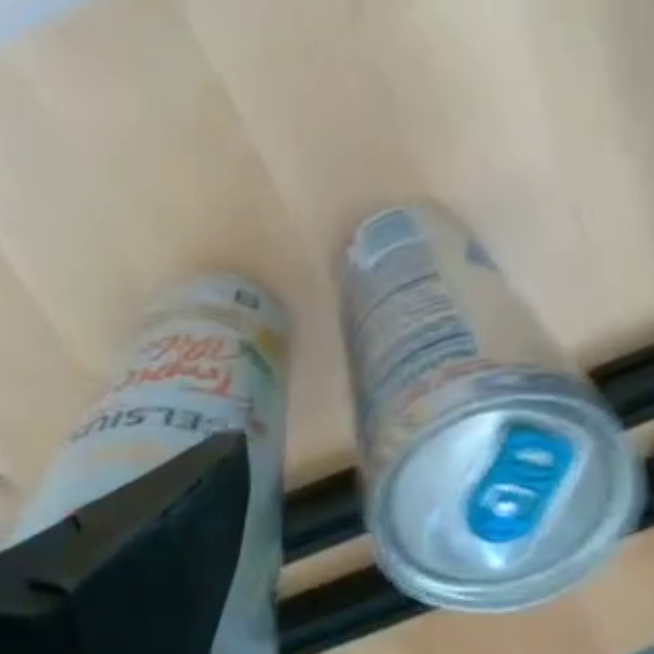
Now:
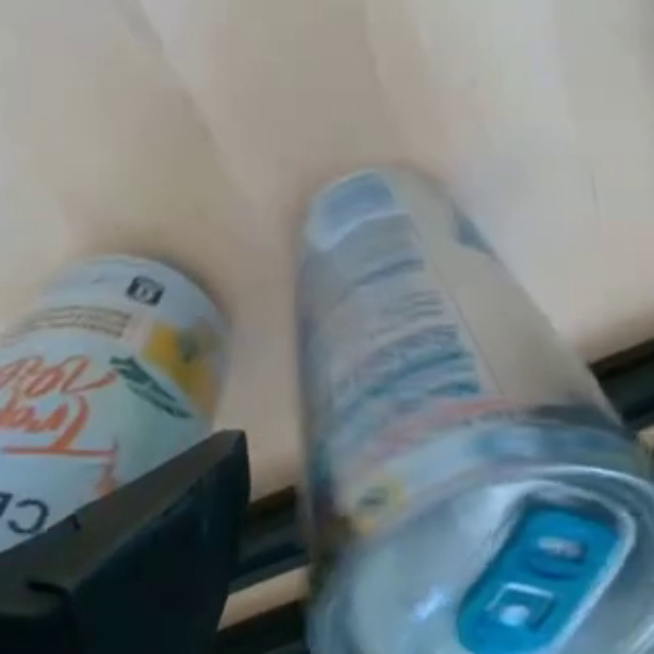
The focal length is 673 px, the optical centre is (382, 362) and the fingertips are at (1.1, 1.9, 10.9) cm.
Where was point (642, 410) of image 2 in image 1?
[633, 408]
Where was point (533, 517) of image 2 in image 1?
[515, 435]
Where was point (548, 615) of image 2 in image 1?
[531, 510]
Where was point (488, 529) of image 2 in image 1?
[484, 447]
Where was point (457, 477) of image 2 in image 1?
[463, 403]
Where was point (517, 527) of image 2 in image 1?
[504, 443]
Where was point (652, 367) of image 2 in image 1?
[639, 373]
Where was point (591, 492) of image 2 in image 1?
[555, 417]
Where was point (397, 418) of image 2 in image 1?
[420, 374]
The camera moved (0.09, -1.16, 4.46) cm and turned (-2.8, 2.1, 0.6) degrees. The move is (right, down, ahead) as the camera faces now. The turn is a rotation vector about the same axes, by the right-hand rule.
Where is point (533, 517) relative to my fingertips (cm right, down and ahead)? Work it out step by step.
In image 1: (515, 435)
Lens distortion: small
Corrected for the turn = (515, 435) rotated by (2.8, -2.1, -0.6) degrees = (490, 400)
Parallax in y = 400 - 517 = -117 px
Pixels from centre = 400 - 362 = 38 px
Depth = (focal length · move down - pixels from centre · move ahead) / parallax = (673 · (-1.16) - 38 · 4.46) / (-117) = (-780.68 - 169.48) / (-117) = -950.16 / (-117) = 8.1 cm
Right of the camera = (x - centre x) · depth / focal length = (533 - 382) · 8.1 / 673 = 1.8 cm
Down from the camera = (y - centre y) · depth / focal length = (517 - 362) · 8.1 / 673 = 1.9 cm
From the fingertips = (right, down, depth) - fingertips = (1.8, 1.9, 8.1) - (1.1, 1.9, 10.9) = (0.7, 0.0, -2.8) cm
Is that point where the fingertips would close? maybe
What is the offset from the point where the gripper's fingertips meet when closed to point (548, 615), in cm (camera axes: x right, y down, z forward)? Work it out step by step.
In image 1: (531, 510)
Lens distortion: small
Corrected for the turn = (531, 510) rotated by (2.8, -2.1, -0.6) degrees = (505, 473)
Parallax in y = 473 - 615 = -142 px
Pixels from centre = 473 - 362 = 111 px
Depth = (focal length · move down - pixels from centre · move ahead) / parallax = (673 · (-1.16) - 111 · 4.46) / (-142) = (-780.68 - 495.06) / (-142) = -1275.74 / (-142) = 9.0 cm
Right of the camera = (x - centre x) · depth / focal length = (548 - 382) · 9.0 / 673 = 2.2 cm
Down from the camera = (y - centre y) · depth / focal length = (615 - 362) · 9.0 / 673 = 3.4 cm
From the fingertips = (right, down, depth) - fingertips = (2.2, 3.4, 9.0) - (1.1, 1.9, 10.9) = (1.1, 1.5, -1.9) cm
Is that point where the fingertips would close? yes
